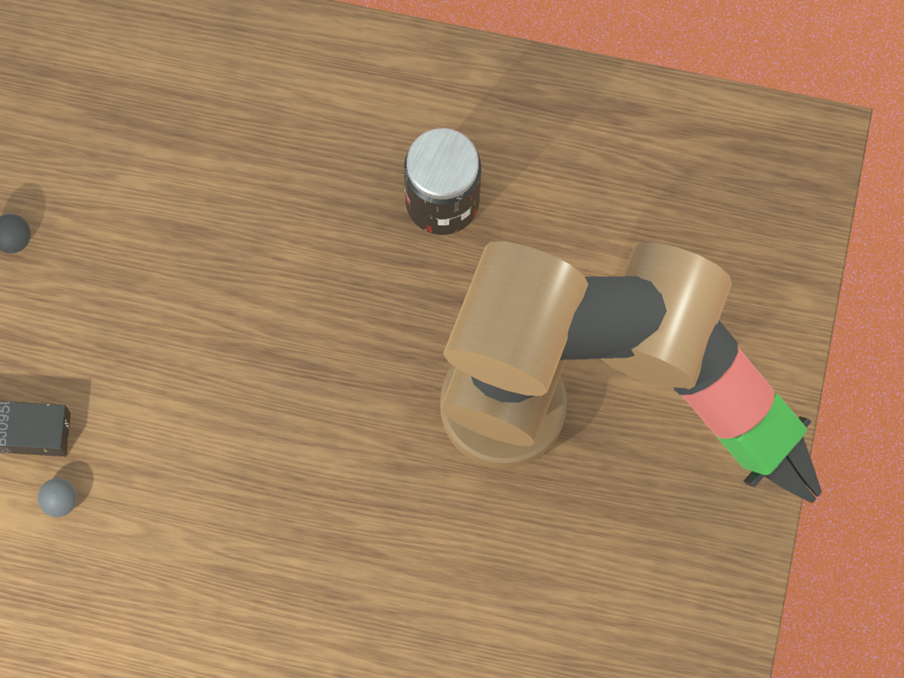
[request] From this vantage point, how far off is the ball near <13, 233>, in metres? Round it. Leave out the unit.
[reply] 2.6
[request] Estimate the true distance between the ball near <13, 233> and the spot at pixel <388, 83>. Use metres. Round it. Leave out the unit.
[reply] 0.4
[request] What depth would a depth sensor at the camera report for the spot at pixel <388, 83>, in metres? Round it. Leave out the unit.
[reply] 2.7
[request] How far is the spot at pixel <725, 620> from where the picture was taken, in metres? Round it. Leave out the unit.
[reply] 2.5
